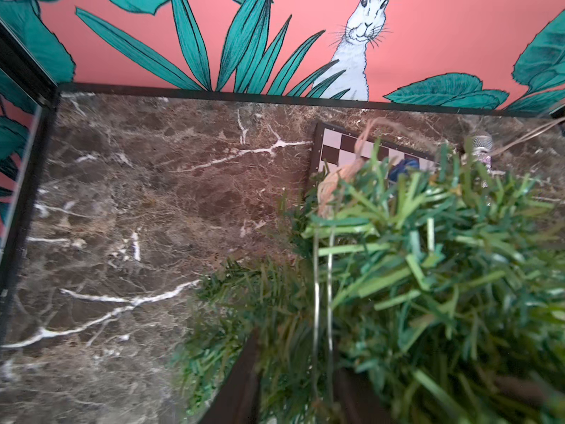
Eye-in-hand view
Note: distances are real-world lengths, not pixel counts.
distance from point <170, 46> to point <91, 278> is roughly 34.5 centimeters
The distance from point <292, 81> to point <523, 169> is 55.7 centimeters.
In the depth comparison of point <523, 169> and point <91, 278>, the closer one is point <91, 278>.
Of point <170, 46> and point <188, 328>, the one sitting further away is point <170, 46>.
